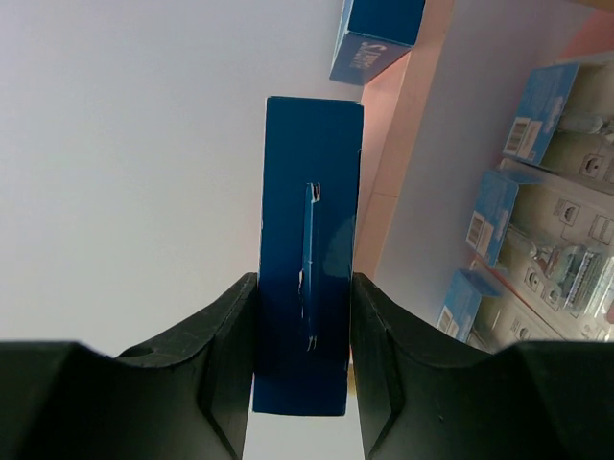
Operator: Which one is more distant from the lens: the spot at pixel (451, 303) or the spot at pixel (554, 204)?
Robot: spot at pixel (451, 303)
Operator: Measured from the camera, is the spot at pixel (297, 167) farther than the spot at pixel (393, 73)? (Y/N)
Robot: N
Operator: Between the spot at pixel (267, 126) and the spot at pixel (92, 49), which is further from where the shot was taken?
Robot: spot at pixel (92, 49)
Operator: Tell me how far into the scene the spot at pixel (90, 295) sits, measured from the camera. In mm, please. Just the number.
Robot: 437
